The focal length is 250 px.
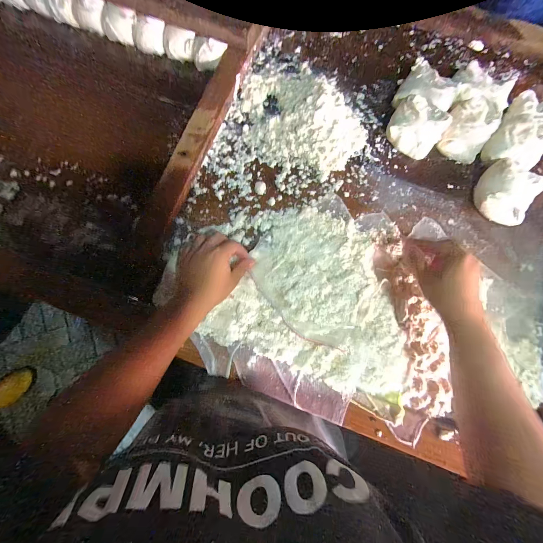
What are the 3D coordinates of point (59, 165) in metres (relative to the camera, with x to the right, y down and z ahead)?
(-0.350, -0.174, 0.421)

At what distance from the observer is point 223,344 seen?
1.145ft

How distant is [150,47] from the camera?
0.462 metres

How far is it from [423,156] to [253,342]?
1.361ft

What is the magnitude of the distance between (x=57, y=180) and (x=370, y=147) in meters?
0.527

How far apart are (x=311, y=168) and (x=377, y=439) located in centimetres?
40.8

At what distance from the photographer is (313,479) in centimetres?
20.3

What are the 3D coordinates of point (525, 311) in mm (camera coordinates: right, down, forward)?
(374, 60, 376)

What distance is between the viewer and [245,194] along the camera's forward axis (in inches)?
16.35

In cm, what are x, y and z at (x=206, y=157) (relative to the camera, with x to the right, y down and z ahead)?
(-10.8, -19.0, 42.6)

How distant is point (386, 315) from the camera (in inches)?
14.22

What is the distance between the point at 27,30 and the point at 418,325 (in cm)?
91.6

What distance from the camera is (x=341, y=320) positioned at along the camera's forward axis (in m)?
0.356

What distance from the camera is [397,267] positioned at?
381 millimetres

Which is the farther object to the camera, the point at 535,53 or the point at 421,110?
the point at 535,53

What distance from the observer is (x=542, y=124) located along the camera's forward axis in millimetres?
411

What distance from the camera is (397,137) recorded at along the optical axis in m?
0.419

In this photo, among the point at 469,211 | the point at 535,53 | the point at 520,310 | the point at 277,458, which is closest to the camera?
the point at 277,458

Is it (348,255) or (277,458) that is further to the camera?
(348,255)

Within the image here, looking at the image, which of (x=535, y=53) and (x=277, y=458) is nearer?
(x=277, y=458)

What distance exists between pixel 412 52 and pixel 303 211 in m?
0.388

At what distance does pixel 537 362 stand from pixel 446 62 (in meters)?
0.532

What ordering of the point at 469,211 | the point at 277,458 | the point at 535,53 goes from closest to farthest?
the point at 277,458 < the point at 469,211 < the point at 535,53
